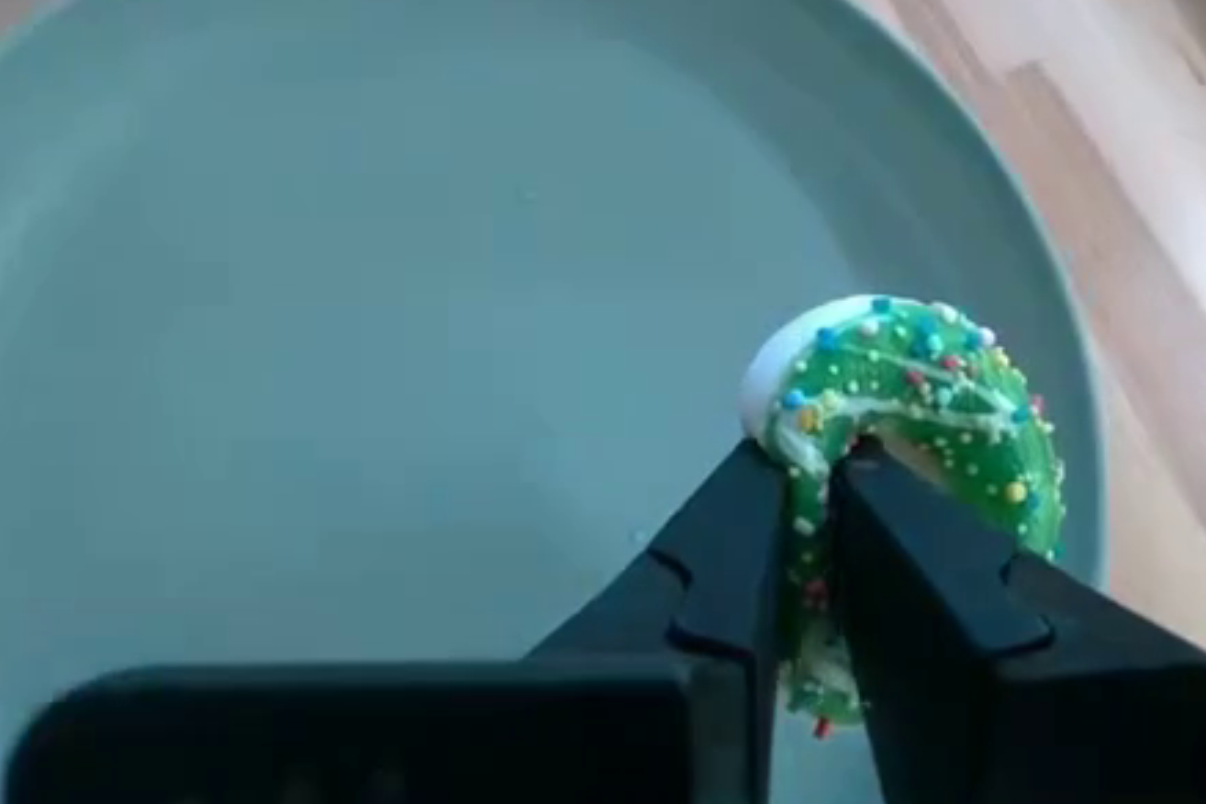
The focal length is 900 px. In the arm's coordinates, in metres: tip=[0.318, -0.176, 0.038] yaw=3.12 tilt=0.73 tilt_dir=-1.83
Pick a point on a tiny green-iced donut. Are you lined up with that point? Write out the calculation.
Tiny green-iced donut: pixel (926, 433)
Spot straight below the gripper: (726, 523)
Error right in the image ≈ 0.011 m
Error up in the image ≈ 0.003 m
Image right, in the arm's axes = (cos(yaw), sin(yaw)) = (cos(3.12), sin(3.12)) = (-1.000, 0.022)
Image up, in the arm's axes = (-sin(yaw), cos(yaw)) = (-0.022, -1.000)
Move = error right · image right + error up · image up = 0.011 · (-1.000, 0.022) + 0.003 · (-0.022, -1.000) = (-0.011, -0.003) m
Target = tip + move = (0.318, -0.176) + (-0.011, -0.003) = (0.307, -0.179) m
Length of the move = √((-0.011)² + (-0.003)²) = 0.011 m
Lined up (within 0.02 m)? 0.011 < 0.02, so yes
